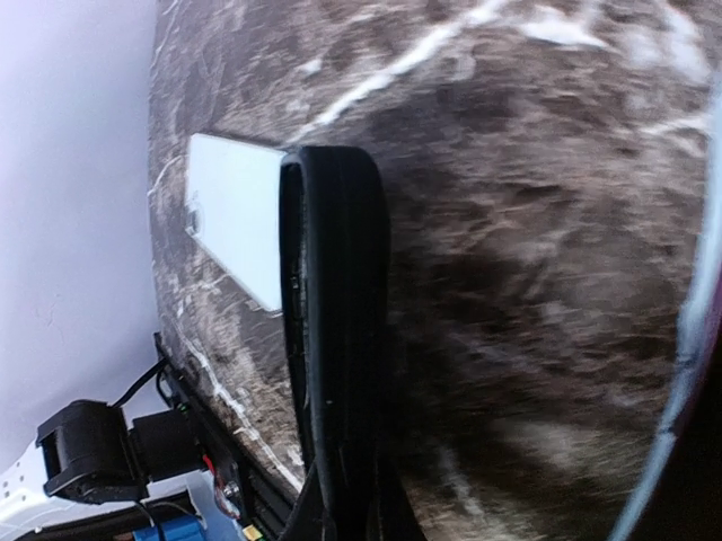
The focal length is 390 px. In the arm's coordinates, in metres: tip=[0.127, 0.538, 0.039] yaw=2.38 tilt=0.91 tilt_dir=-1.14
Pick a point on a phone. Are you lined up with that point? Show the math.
Phone: pixel (234, 175)
Where the gripper would land if lowered straight down: (427, 427)
Gap right in the image ≈ -0.120 m
Gap up in the image ≈ 0.086 m
Image right, in the arm's axes = (cos(yaw), sin(yaw)) = (cos(2.38), sin(2.38)) = (-0.724, 0.690)
Image up, in the arm's axes = (-sin(yaw), cos(yaw)) = (-0.690, -0.724)
Move = gap right × image right + gap up × image up = -0.120 × (-0.724, 0.690) + 0.086 × (-0.690, -0.724) = (0.028, -0.145) m
Target = tip + move = (0.127, 0.538) + (0.028, -0.145) = (0.155, 0.393) m
Distance to move = √(0.028² + (-0.145)²) = 0.148 m
Lined up (within 0.02 m)? 0.148 ≥ 0.02, so no
